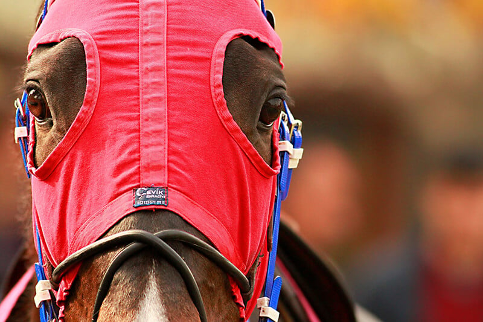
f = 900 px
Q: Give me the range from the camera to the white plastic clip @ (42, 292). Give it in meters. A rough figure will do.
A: 0.74 meters
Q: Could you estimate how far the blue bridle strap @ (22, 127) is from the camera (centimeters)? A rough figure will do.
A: 77 centimeters
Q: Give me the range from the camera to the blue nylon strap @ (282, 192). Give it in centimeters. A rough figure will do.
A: 81 centimeters
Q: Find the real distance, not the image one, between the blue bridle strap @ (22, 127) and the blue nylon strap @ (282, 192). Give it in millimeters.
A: 235 millimeters
